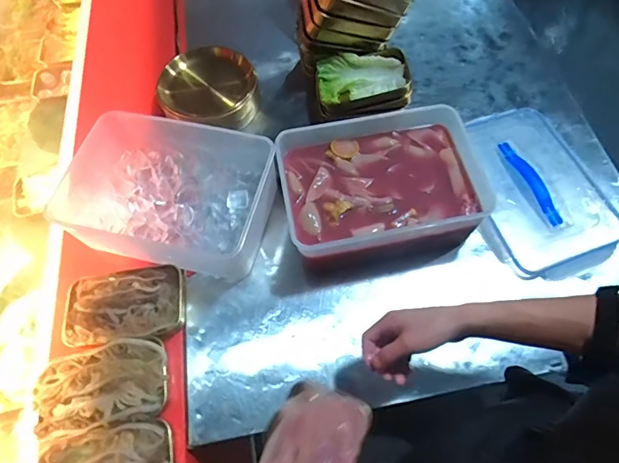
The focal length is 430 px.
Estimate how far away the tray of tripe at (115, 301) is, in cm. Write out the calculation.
Opposite edges: (64, 315), (185, 297)
True size ≈ 18.9 cm
Size in pixels = √((185 - 64)² + (315 - 297)²) = 122 px
Distance from the camera = focal length · true size / size in pixels = 430 · 18.9 / 122 = 66.6 cm
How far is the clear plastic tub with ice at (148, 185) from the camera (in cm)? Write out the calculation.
Opposite edges: (66, 171), (269, 215)
True size ≈ 35.3 cm
Size in pixels = √((269 - 66)² + (215 - 171)²) = 208 px
Distance from the camera = focal length · true size / size in pixels = 430 · 35.3 / 208 = 73.0 cm
